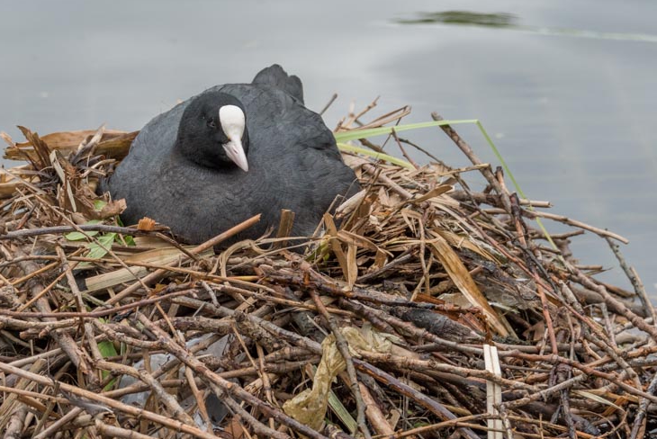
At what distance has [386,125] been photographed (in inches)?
163

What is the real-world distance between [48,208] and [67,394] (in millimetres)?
588

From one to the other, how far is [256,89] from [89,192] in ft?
1.92

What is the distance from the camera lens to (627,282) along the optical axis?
507 cm

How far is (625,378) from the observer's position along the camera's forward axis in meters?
3.59

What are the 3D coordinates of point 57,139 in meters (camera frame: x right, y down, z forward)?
(-0.74, -0.22, 3.91)

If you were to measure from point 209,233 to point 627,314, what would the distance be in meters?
1.11

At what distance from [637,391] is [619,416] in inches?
7.1

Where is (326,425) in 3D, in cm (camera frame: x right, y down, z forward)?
(-1, 48, 338)

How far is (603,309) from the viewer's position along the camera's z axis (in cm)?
386

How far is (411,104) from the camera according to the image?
6.00 metres

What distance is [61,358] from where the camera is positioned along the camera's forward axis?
343cm

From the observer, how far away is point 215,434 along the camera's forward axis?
3.28 m

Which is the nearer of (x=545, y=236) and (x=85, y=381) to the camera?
(x=85, y=381)

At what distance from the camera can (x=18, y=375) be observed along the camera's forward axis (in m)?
3.19

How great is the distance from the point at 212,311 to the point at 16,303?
18.6 inches

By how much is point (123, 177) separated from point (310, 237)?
528mm

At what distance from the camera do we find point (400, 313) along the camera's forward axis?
358cm

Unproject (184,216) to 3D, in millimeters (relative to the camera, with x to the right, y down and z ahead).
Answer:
(-358, -8, 3613)

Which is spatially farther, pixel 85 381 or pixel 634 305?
pixel 634 305
